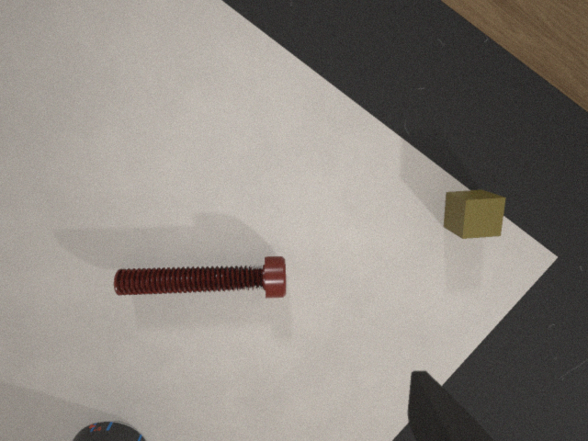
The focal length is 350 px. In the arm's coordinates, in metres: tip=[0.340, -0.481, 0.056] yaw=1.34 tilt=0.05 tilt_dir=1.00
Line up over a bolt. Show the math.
Bolt: at (204, 279)
Going straight down, the gripper lands at: (242, 233)
Error right in the picture ~ -0.022 m
Error up in the picture ~ -0.021 m
Picture right, in the arm's axes = (cos(yaw), sin(yaw)) = (cos(1.34), sin(1.34)) = (0.229, 0.973)
Picture up, in the arm's axes = (-sin(yaw), cos(yaw)) = (-0.973, 0.229)
Move = error right * picture right + error up * picture up = -0.022 * (0.229, 0.973) + (-0.021) * (-0.973, 0.229) = (0.015, -0.026) m
New position = tip + move = (0.340, -0.481) + (0.015, -0.026) = (0.355, -0.507) m
Length of the move = sqrt(0.015**2 + (-0.026)**2) = 0.030 m
Already lined up (within 0.02 m)? 0.030 >= 0.02, so no
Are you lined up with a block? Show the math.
Block: at (474, 213)
Going straight down, the gripper lands at: (242, 233)
Error right in the picture ~ 0.132 m
Error up in the picture ~ 0.016 m
Picture right, in the arm's axes = (cos(yaw), sin(yaw)) = (cos(1.34), sin(1.34)) = (0.229, 0.973)
Picture up, in the arm's axes = (-sin(yaw), cos(yaw)) = (-0.973, 0.229)
Move = error right * picture right + error up * picture up = 0.132 * (0.229, 0.973) + 0.016 * (-0.973, 0.229) = (0.015, 0.132) m
New position = tip + move = (0.340, -0.481) + (0.015, 0.132) = (0.355, -0.349) m
Length of the move = sqrt(0.015**2 + 0.132**2) = 0.133 m
Lined up (within 0.02 m)? 0.133 >= 0.02, so no
